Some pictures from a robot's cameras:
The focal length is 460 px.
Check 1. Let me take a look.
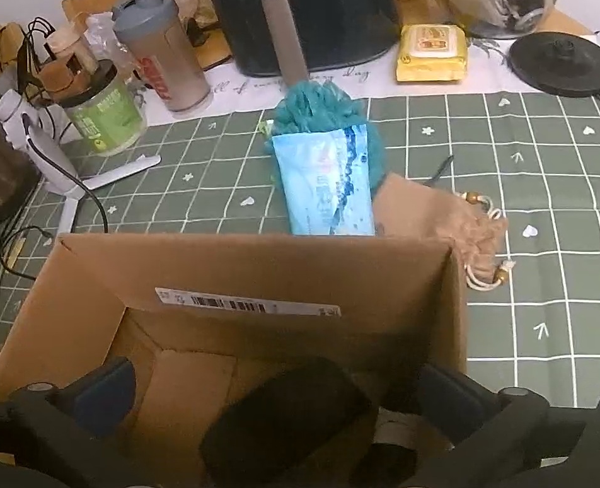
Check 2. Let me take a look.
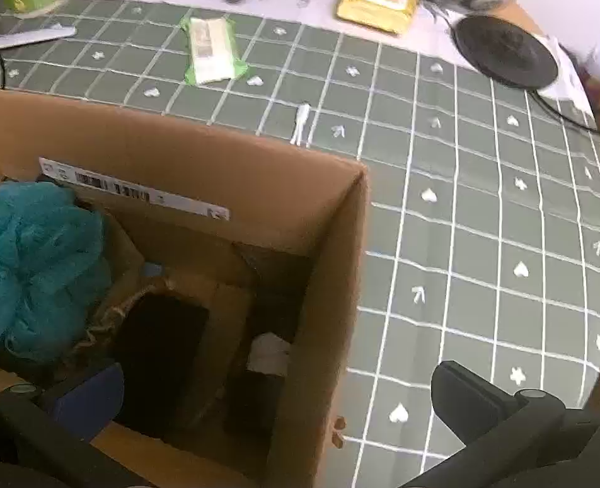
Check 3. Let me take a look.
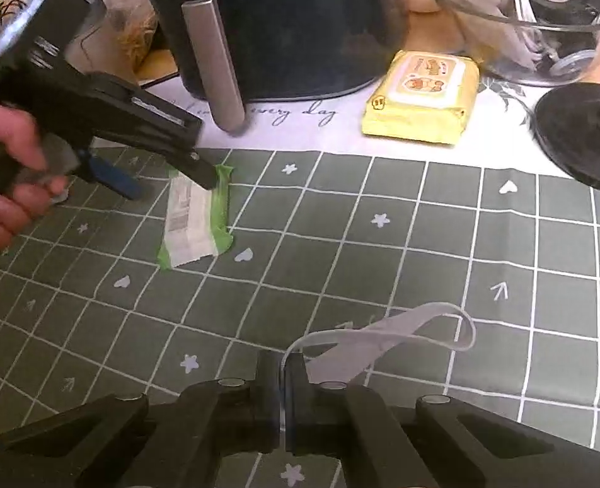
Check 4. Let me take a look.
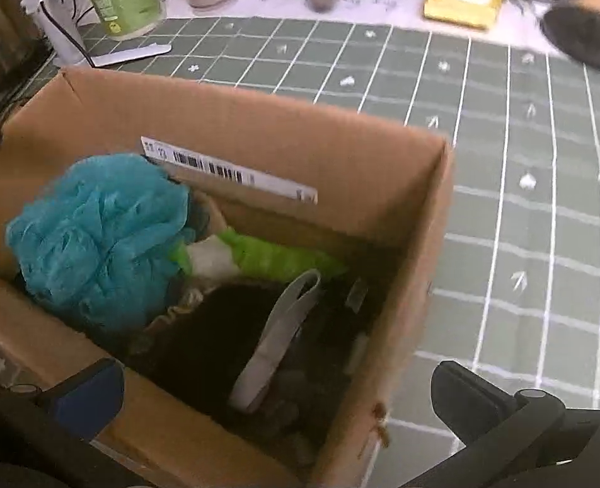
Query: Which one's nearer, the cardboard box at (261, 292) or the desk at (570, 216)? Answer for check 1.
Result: The cardboard box
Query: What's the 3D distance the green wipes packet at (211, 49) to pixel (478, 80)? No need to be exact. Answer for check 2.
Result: 311 mm
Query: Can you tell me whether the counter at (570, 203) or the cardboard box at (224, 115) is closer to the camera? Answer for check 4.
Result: The cardboard box
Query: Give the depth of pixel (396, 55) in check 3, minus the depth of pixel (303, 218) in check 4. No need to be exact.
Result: 199 mm
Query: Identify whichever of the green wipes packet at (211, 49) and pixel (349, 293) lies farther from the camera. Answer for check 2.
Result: The green wipes packet at (211, 49)
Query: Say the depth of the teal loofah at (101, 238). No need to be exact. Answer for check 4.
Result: 250 mm
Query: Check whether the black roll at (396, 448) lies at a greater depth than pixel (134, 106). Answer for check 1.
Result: Nope
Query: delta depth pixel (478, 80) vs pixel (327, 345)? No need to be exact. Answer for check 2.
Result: 328 mm
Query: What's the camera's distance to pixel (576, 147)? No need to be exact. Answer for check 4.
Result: 386 mm
